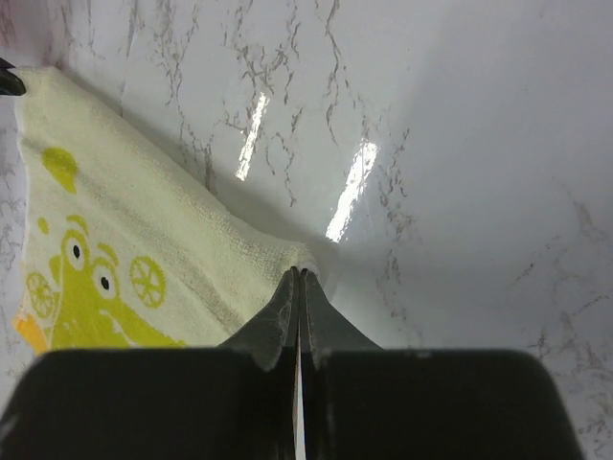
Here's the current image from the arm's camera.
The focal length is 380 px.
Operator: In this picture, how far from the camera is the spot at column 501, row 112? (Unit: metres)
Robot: approx. 0.115 metres
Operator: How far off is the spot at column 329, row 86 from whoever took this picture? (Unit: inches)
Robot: approx. 5.7 inches
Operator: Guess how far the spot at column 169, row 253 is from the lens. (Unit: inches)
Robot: approx. 8.0 inches
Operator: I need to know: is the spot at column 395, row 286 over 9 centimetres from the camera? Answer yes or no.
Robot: yes
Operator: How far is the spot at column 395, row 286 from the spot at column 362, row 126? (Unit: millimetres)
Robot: approx. 62 millimetres
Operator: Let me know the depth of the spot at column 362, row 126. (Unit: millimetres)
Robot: approx. 139 millimetres
